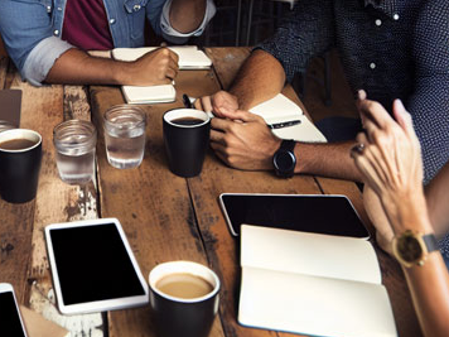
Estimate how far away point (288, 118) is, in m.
1.660
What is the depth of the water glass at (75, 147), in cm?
137.3
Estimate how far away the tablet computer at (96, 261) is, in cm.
111.9
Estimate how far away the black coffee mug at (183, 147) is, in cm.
139.1
